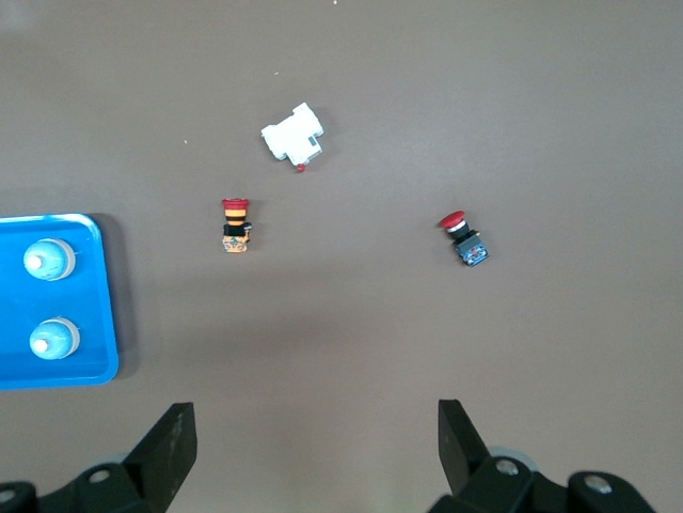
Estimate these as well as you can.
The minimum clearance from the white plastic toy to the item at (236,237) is 0.075 m.
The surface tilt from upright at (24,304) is 89°.
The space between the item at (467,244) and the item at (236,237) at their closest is 0.275 m.
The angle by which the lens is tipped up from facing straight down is 7°.
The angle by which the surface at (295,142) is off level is 3°.
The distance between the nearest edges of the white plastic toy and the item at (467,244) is 0.196 m.
